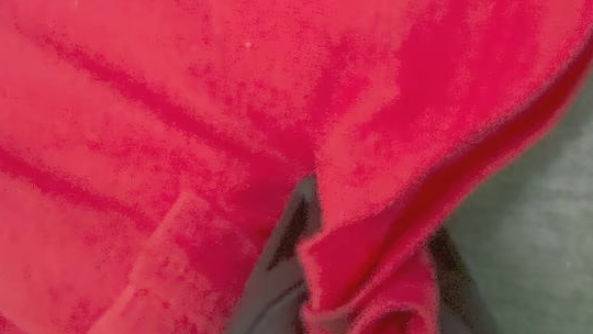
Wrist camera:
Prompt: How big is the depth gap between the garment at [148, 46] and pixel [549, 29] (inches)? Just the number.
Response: 1.6

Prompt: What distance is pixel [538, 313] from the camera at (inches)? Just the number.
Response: 3.3

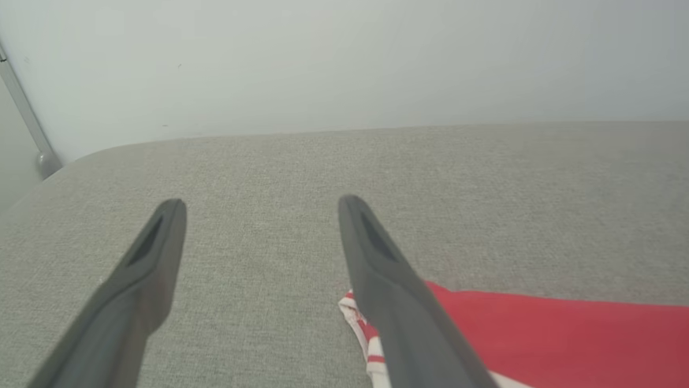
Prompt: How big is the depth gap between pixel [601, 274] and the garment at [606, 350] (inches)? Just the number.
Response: 1.9

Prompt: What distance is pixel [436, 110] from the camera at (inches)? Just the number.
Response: 25.9

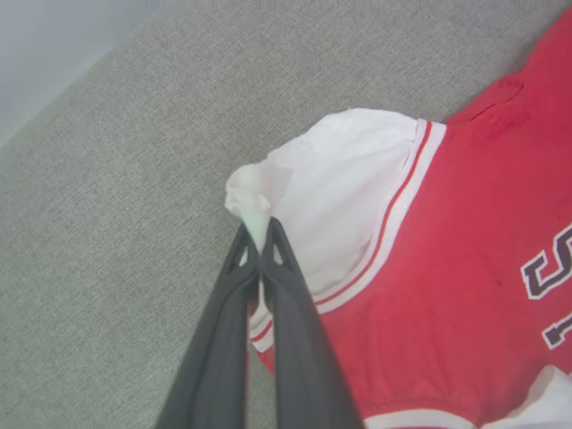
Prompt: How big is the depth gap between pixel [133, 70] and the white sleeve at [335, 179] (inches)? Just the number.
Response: 1.4

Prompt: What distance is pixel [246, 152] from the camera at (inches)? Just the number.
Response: 7.6

